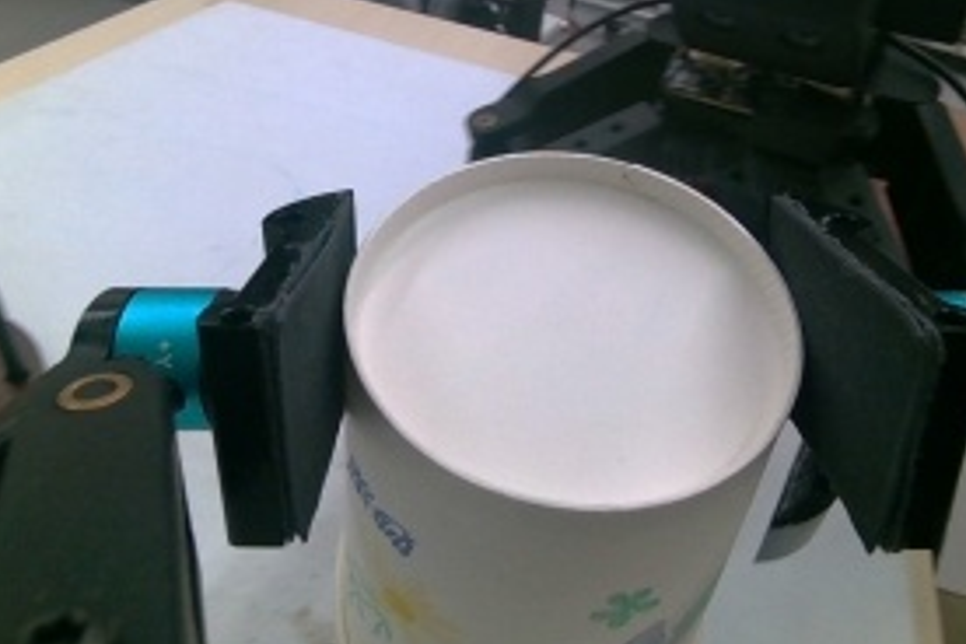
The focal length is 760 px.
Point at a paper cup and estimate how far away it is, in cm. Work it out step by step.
Position in the image: (575, 323)
Edges: (348, 407), (789, 407)
Span in pixels = 789 - 348 = 441 px
Actual span: about 4.8 cm
Depth = focal length * actual span / span in pixels = 760 * 4.8 / 441 = 8.3 cm
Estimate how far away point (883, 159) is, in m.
0.18
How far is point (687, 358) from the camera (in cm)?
8.6
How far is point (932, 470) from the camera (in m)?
0.07
